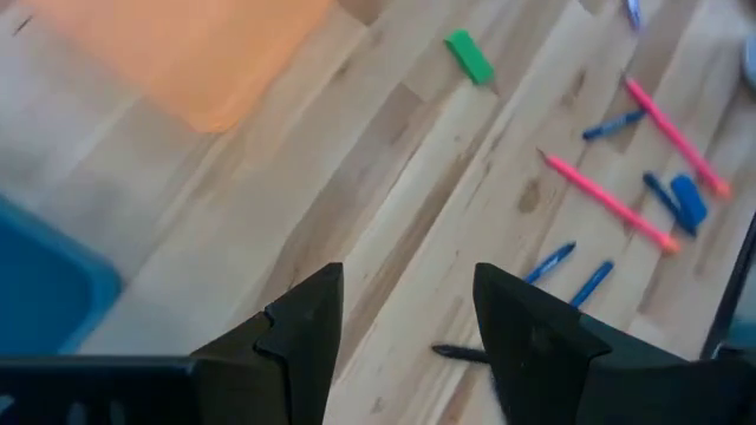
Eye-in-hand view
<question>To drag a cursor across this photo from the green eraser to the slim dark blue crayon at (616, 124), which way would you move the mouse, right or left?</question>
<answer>right</answer>
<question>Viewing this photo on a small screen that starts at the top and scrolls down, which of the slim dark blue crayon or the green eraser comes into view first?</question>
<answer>the green eraser</answer>
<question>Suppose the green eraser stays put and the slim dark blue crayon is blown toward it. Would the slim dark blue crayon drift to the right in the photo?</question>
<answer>no</answer>
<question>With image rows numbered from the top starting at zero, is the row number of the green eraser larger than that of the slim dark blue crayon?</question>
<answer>no</answer>
